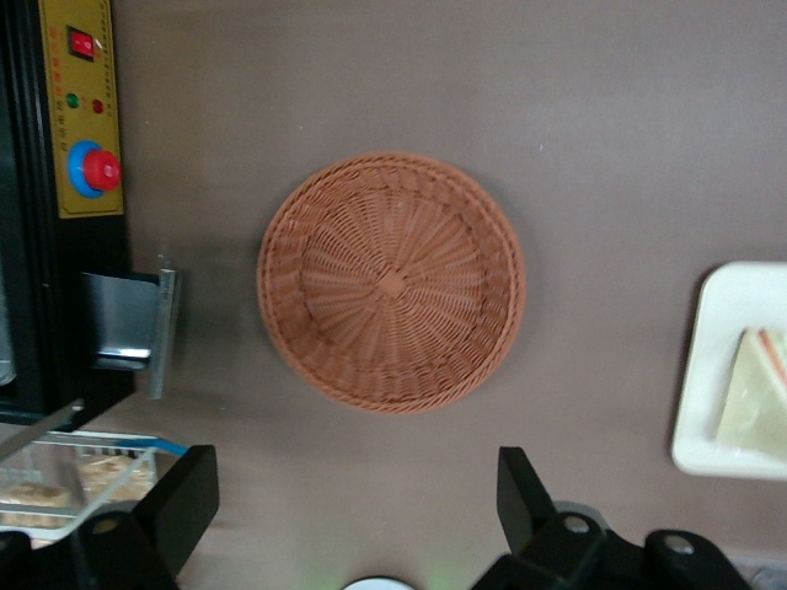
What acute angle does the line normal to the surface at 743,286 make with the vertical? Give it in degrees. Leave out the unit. 1
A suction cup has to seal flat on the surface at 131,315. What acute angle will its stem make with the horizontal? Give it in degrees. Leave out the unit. 85
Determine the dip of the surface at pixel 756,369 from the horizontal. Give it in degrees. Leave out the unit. 1
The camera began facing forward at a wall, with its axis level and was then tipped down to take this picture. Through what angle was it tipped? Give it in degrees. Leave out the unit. 74
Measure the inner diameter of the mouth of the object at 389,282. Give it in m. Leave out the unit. 0.274
